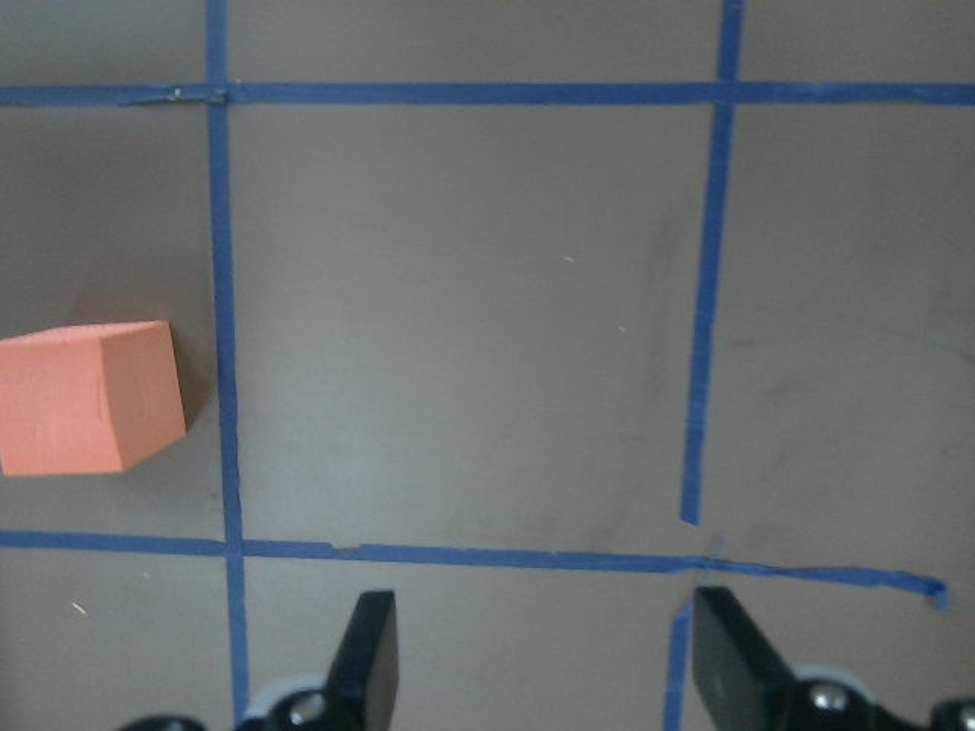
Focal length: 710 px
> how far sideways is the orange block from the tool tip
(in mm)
Left: 191 millimetres.
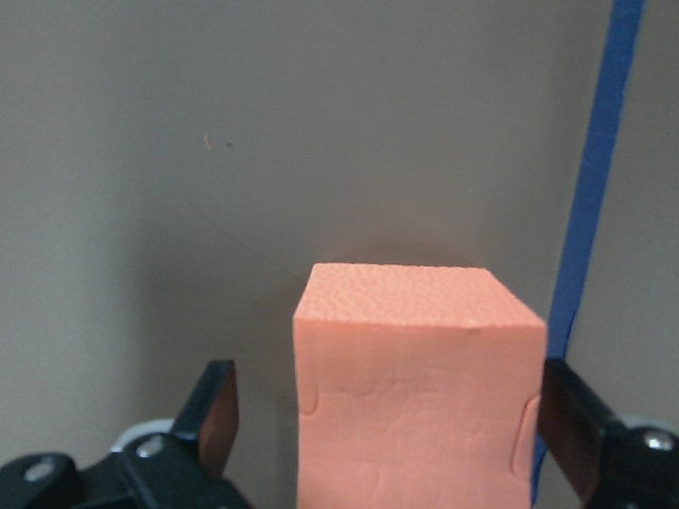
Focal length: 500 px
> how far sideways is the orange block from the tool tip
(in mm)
Right: 6 millimetres.
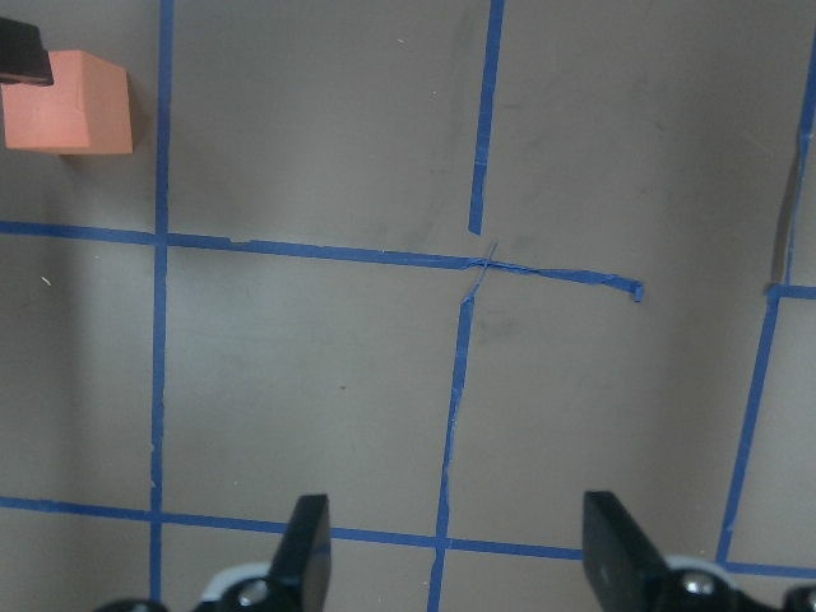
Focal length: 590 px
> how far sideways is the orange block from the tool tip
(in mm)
Left: 237 millimetres.
